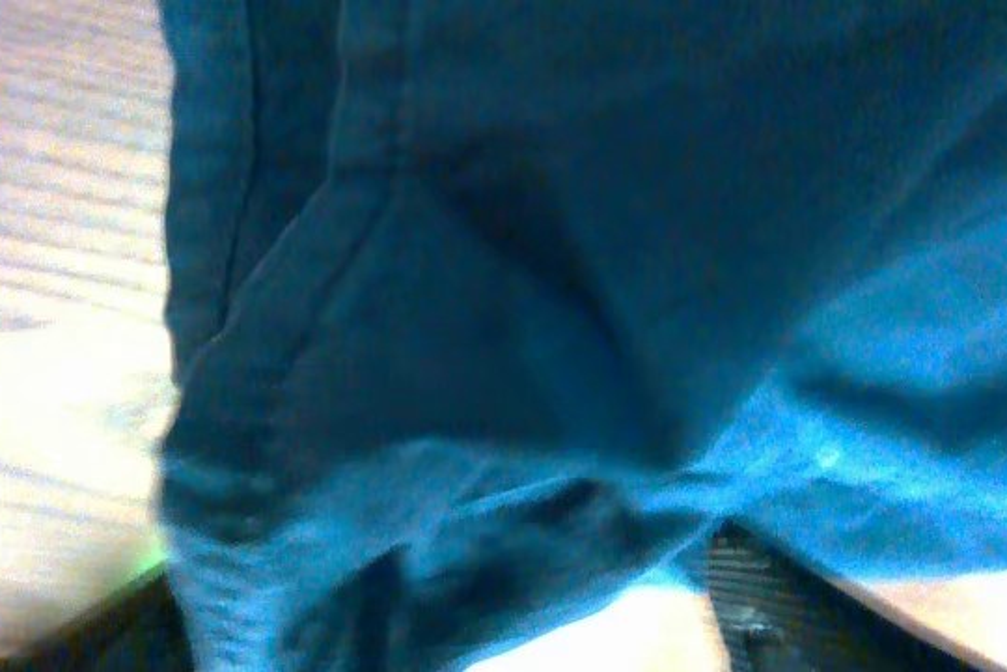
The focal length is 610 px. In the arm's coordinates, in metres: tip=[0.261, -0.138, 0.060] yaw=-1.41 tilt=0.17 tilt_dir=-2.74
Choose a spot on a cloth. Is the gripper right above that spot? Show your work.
Cloth: pixel (737, 165)
Spot straight below the gripper: (469, 304)
Gap right in the image ≈ 0.051 m
Gap up in the image ≈ 0.042 m
Image right, in the arm's axes = (cos(yaw), sin(yaw)) = (cos(-1.41), sin(-1.41)) = (0.160, -0.987)
Image up, in the arm's axes = (-sin(yaw), cos(yaw)) = (0.987, 0.160)
Move = gap right × image right + gap up × image up = 0.051 × (0.160, -0.987) + 0.042 × (0.987, 0.160) = (0.050, -0.044) m
New position = tip + move = (0.261, -0.138) + (0.050, -0.044) = (0.311, -0.182) m
Length of the move = √(0.050² + (-0.044)²) = 0.067 m
Lined up (within 0.02 m)? 0.067 ≥ 0.02, so no
